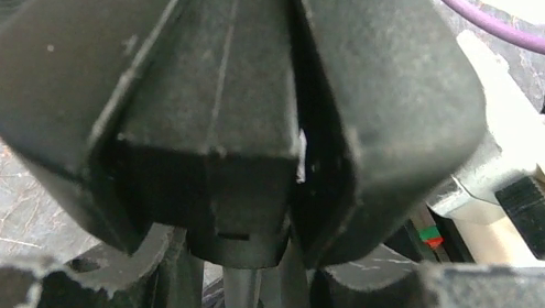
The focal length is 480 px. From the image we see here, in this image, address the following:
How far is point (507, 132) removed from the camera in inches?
4.15

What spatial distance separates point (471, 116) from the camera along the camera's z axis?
0.05m

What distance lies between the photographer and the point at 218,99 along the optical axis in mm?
49

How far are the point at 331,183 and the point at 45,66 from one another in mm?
31

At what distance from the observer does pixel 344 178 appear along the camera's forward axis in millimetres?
45

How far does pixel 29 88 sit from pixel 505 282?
1.70 inches

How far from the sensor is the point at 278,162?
0.05 m

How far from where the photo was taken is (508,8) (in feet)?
2.02

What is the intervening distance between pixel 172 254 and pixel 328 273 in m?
0.03

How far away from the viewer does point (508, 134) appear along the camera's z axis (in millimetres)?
105

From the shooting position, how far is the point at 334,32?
0.166 ft

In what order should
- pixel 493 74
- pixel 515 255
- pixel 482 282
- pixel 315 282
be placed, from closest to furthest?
pixel 482 282 < pixel 315 282 < pixel 493 74 < pixel 515 255

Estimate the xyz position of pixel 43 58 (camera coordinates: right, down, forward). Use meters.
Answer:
(-0.023, -0.009, 0.045)

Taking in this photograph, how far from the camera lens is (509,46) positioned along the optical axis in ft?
1.85

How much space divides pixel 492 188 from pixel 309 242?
68 mm

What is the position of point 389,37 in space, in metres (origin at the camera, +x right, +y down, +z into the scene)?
(0.012, -0.012, 0.050)

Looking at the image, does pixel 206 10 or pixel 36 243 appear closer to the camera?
pixel 206 10

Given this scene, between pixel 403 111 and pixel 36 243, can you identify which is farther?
pixel 36 243

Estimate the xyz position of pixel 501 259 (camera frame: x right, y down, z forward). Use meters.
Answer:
(0.066, 0.030, 0.144)

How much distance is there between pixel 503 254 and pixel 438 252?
2.0cm

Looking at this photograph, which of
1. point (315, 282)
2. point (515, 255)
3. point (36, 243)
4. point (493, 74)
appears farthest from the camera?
point (36, 243)

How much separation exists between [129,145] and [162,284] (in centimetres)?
3.0

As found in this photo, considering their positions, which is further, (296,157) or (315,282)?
(315,282)
